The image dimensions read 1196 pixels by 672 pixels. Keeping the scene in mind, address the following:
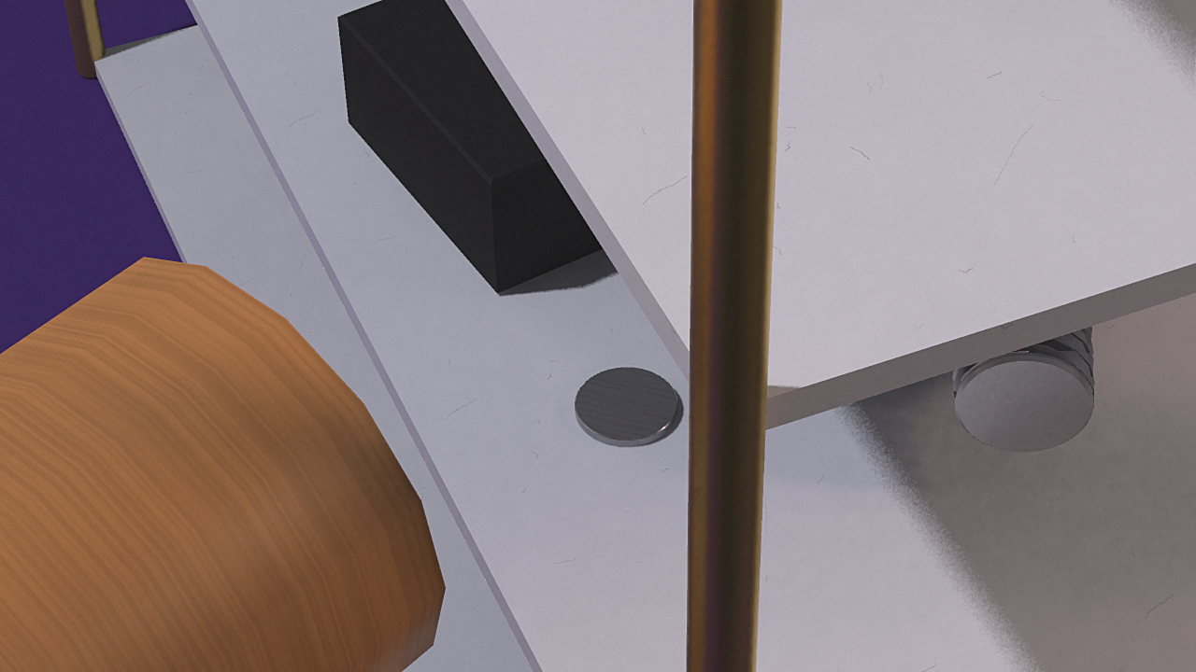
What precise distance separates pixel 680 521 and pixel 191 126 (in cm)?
34.2

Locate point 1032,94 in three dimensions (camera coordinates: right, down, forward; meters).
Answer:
(0.062, -0.034, 0.378)

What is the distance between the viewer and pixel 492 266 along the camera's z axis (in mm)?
541

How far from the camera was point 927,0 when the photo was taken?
0.394 meters

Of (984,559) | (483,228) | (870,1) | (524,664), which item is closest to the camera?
(870,1)

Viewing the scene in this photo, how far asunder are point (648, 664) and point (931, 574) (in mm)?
56

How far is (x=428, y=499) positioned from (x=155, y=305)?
13.87 inches

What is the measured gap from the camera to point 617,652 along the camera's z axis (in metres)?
0.477

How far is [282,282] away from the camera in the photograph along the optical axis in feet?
2.451

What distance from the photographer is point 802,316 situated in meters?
0.345

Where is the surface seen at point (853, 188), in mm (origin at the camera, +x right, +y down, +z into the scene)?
(35, -20, 364)

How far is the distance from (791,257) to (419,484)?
1.141ft

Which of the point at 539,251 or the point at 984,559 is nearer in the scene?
the point at 984,559

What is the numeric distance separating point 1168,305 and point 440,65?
0.514ft

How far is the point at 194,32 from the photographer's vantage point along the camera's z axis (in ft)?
2.726

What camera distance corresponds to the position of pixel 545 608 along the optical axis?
485 millimetres

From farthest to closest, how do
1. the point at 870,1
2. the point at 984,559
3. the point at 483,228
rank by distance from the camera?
the point at 483,228, the point at 984,559, the point at 870,1

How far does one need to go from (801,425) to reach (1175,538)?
2.92 inches

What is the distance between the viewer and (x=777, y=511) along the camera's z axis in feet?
1.645

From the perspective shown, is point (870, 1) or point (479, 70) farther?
point (479, 70)

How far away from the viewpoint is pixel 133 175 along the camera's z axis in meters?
0.792

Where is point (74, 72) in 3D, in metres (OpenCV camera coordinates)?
(-0.163, -0.082, 0.828)

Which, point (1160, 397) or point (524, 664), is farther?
point (524, 664)
